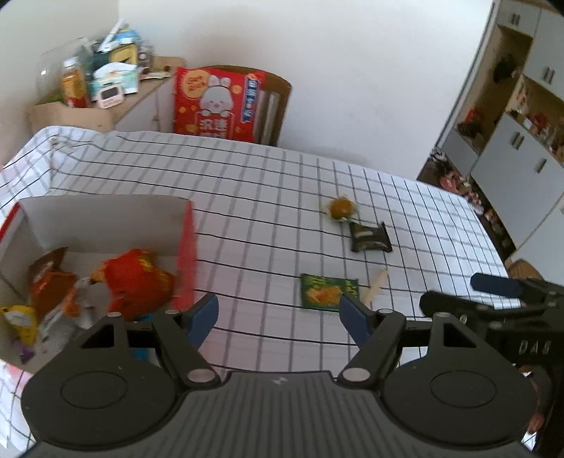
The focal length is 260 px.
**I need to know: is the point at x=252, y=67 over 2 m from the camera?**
No

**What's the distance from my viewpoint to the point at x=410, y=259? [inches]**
16.7

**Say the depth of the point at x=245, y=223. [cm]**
41.1

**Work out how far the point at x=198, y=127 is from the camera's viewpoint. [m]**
0.943

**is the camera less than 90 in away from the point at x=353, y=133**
Yes

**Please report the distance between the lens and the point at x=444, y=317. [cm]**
8.3

